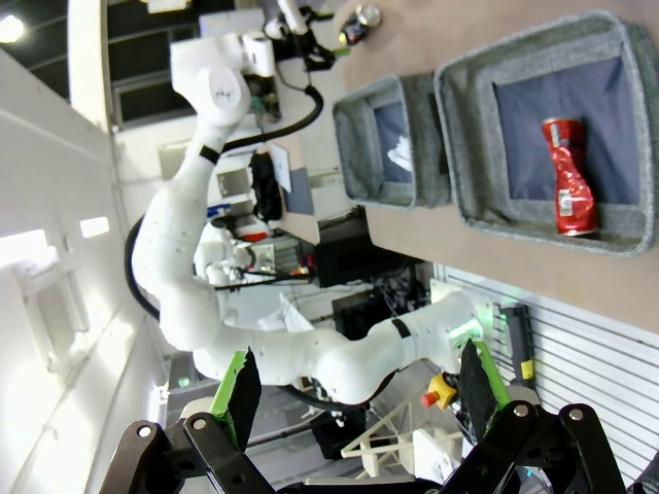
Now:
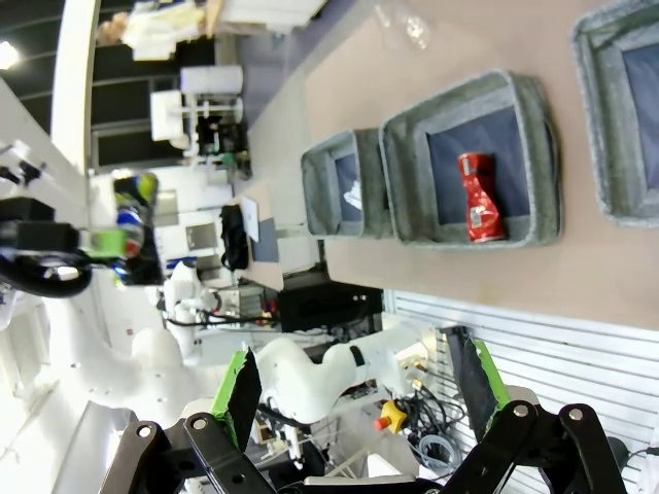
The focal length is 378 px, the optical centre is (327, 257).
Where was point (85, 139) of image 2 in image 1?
[106, 97]
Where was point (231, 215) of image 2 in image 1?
[261, 165]
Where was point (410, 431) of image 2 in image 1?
[459, 408]
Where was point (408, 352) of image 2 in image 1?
[461, 330]
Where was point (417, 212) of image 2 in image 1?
[483, 181]
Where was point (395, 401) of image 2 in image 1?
[444, 376]
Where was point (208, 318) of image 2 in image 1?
[243, 275]
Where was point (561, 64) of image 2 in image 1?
out of view
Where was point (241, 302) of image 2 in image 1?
[276, 255]
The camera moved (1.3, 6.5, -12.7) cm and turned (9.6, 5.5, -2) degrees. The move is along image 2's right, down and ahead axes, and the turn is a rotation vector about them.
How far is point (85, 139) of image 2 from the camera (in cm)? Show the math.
In image 1: (106, 97)
Lens distortion: too large to triangulate
Depth ≈ 487.7 cm
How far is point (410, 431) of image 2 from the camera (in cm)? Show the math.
In image 1: (459, 408)
Lens distortion: too large to triangulate
Depth ≈ 104.1 cm
